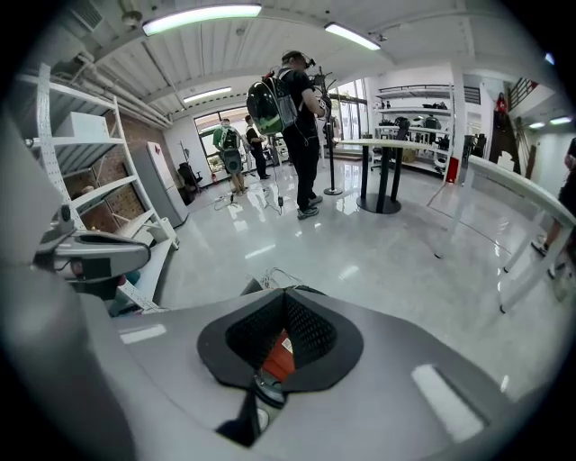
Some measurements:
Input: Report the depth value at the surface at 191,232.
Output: 177.2 cm
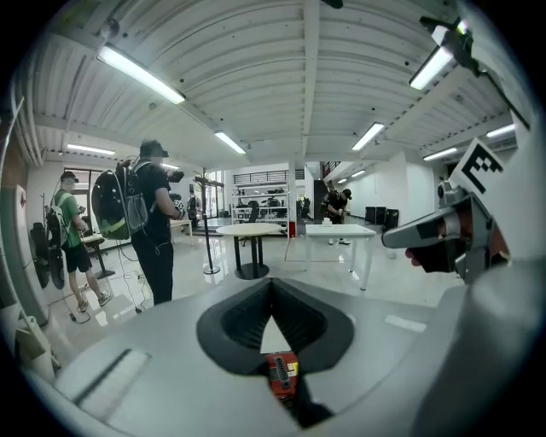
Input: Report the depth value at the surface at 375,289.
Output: 121.3 cm
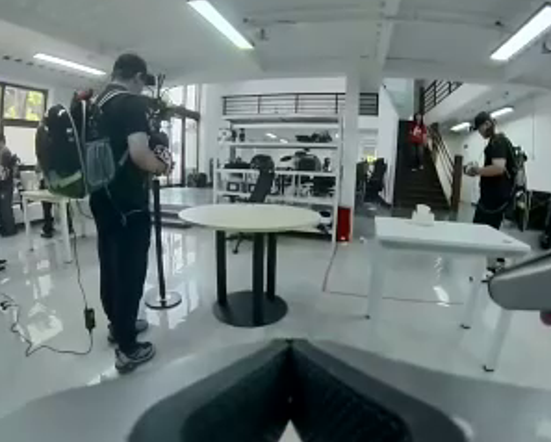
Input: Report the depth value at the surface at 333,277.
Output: 264.4 cm
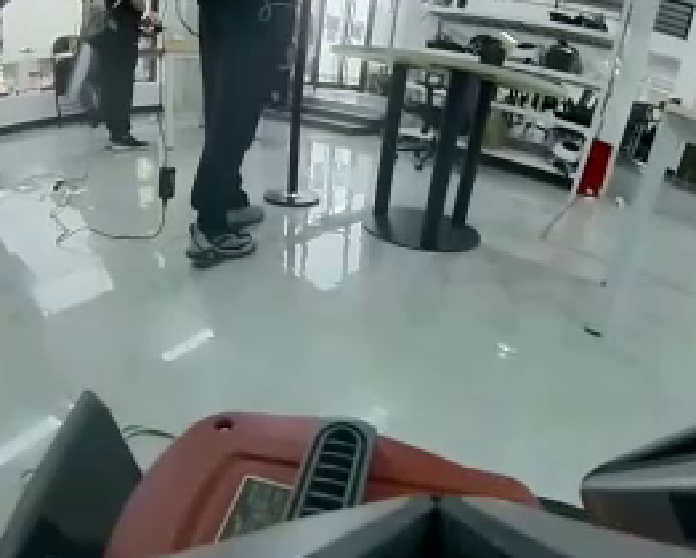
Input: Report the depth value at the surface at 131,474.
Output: 31.3 cm
